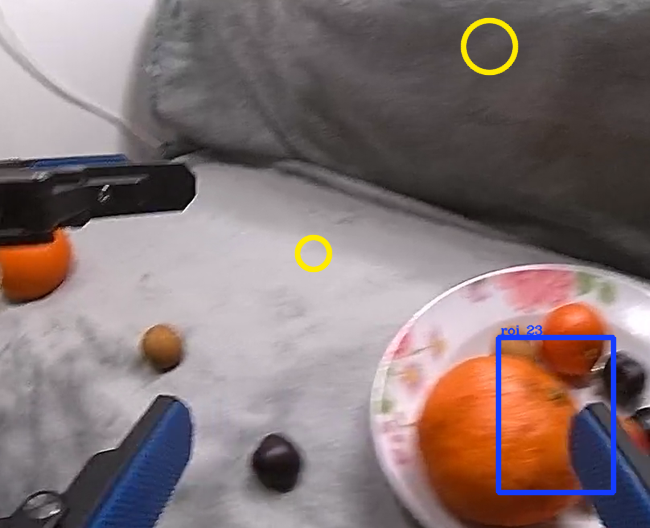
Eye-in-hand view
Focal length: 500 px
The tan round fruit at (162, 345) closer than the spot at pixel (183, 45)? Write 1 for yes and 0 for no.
1
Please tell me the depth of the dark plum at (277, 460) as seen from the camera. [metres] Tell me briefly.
I'd estimate 0.209m.
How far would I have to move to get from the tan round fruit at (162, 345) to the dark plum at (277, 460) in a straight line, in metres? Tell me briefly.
Estimated: 0.111m.
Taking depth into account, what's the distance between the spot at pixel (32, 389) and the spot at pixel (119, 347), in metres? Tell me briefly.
Straight line: 0.070m.
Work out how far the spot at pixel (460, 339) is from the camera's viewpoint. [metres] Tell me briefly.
0.248m from the camera.
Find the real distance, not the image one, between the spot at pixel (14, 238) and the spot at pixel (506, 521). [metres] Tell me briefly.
Best guess: 0.178m.
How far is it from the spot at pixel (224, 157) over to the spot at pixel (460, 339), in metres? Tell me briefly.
0.355m
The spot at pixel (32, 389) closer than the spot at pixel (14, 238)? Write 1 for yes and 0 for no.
0
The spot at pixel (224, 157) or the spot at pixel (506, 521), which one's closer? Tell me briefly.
That's the spot at pixel (506, 521).
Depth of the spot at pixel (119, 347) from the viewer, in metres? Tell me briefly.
Close to 0.305m.
